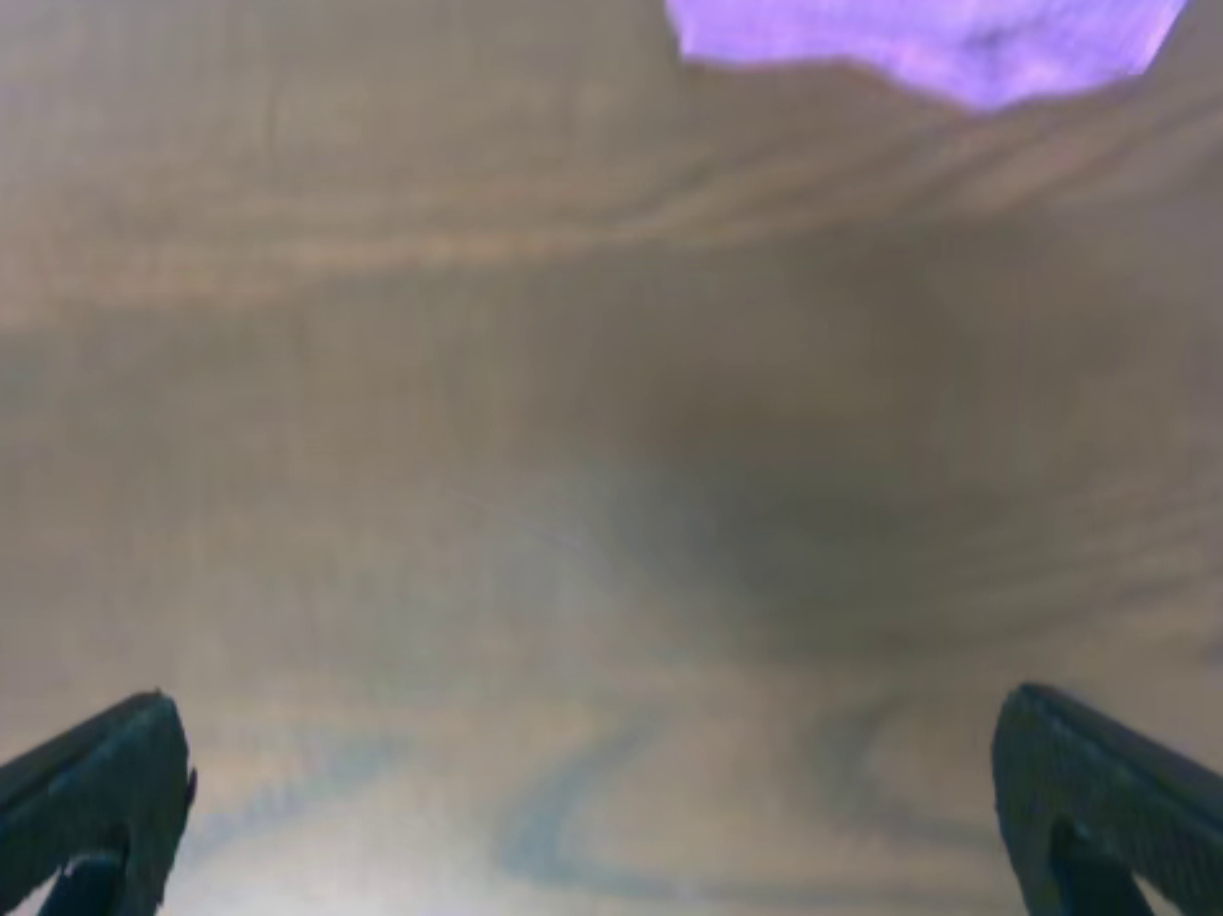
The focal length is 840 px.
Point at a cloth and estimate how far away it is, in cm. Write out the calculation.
Pixel: (988, 47)
Edges: (683, 51), (1157, 51)
Span in the image = 1157 - 683 = 474 px
Physical span ≈ 18.2 cm
Depth = focal length * physical span / span in the image = 840 * 18.2 / 474 = 32.3 cm
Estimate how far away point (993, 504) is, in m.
0.280
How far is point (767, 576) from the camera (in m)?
0.277
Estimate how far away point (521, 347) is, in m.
0.318
